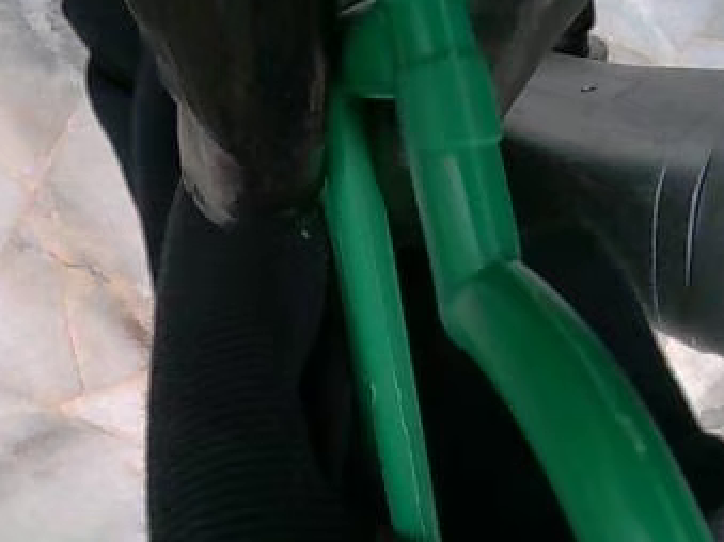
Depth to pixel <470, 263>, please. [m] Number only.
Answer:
0.062
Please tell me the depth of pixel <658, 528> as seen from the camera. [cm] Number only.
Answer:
7.3
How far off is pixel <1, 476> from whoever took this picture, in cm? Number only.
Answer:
100.3
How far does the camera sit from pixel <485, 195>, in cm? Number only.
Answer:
6.2
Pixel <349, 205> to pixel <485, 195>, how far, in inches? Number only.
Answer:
0.8
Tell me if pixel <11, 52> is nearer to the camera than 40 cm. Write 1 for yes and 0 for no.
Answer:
0
